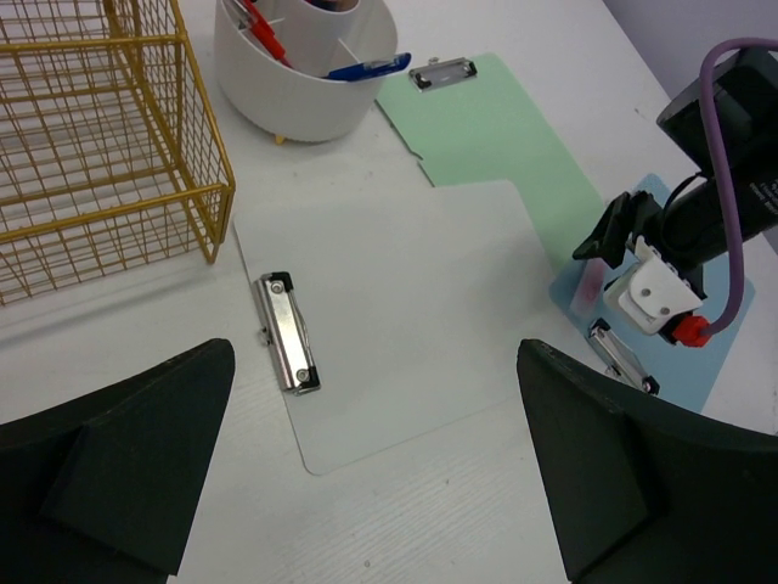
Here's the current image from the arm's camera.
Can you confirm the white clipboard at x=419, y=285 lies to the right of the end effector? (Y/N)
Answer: Y
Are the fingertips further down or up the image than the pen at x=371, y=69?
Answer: down
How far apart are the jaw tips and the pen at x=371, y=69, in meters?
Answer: 0.281 m
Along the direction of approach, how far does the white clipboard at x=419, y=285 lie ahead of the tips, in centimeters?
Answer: 20.3 cm
